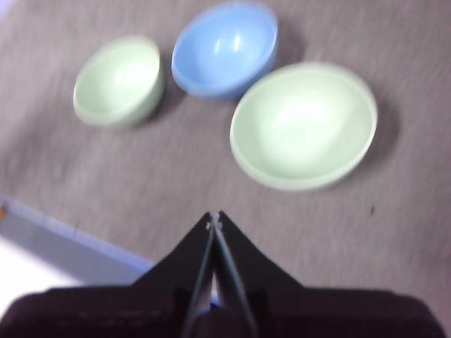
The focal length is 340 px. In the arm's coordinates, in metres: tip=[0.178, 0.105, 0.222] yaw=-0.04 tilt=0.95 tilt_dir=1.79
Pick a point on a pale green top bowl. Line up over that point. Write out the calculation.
Pale green top bowl: pixel (303, 125)
Going straight down, the gripper lands at: (294, 300)
Offset right in the image ≈ 0.033 m
Offset up in the image ≈ 0.177 m
Image right, in the arm's axes = (cos(yaw), sin(yaw)) = (cos(-0.04), sin(-0.04)) = (0.999, -0.040)
Image up, in the arm's axes = (-sin(yaw), cos(yaw)) = (0.040, 0.999)
Move = offset right × image right + offset up × image up = 0.033 × (0.999, -0.040) + 0.177 × (0.040, 0.999) = (0.040, 0.176) m
Goal = tip + move = (0.178, 0.105) + (0.040, 0.176) = (0.218, 0.281) m
Distance to move = √(0.040² + 0.176²) = 0.180 m
Already lined up (within 0.02 m)? 0.180 ≥ 0.02, so no
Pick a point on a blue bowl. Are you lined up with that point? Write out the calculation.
Blue bowl: pixel (225, 51)
Going straight down, the gripper lands at: (294, 300)
Offset right in the image ≈ -0.056 m
Offset up in the image ≈ 0.320 m
Image right, in the arm's axes = (cos(yaw), sin(yaw)) = (cos(-0.04), sin(-0.04)) = (0.999, -0.040)
Image up, in the arm's axes = (-sin(yaw), cos(yaw)) = (0.040, 0.999)
Move = offset right × image right + offset up × image up = -0.056 × (0.999, -0.040) + 0.320 × (0.040, 0.999) = (-0.043, 0.322) m
Goal = tip + move = (0.178, 0.105) + (-0.043, 0.322) = (0.135, 0.427) m
Distance to move = √((-0.043)² + 0.322²) = 0.325 m
Lined up (within 0.02 m)? 0.325 ≥ 0.02, so no
